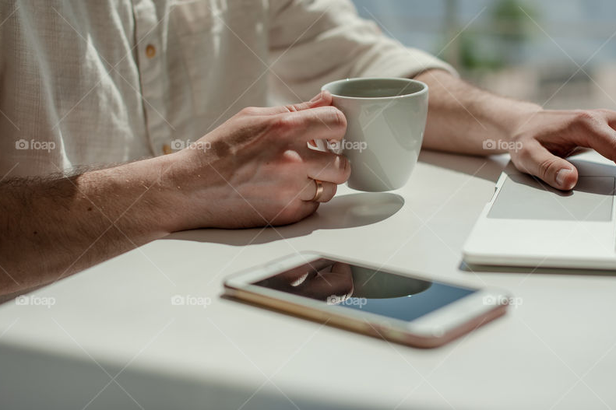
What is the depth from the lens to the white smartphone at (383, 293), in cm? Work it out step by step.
Opposite edges: (236, 273), (484, 325)
Physical span across the view ~ 16.3 cm
Span in the image = sqrt((484 - 236)**2 + (325 - 273)**2) = 253 px
Focal length ~ 670 px
Distance from the camera = focal length * physical span / span in the image = 670 * 16.3 / 253 = 43.2 cm
